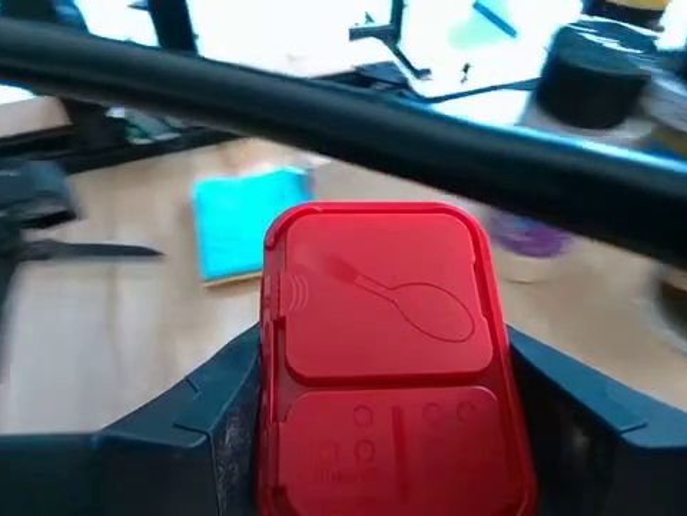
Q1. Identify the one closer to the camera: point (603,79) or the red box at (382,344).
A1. The red box at (382,344).

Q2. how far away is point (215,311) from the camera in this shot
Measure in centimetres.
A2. Somewhere near 39 cm.

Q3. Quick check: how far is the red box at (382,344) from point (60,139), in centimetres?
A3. Straight line: 56 cm.

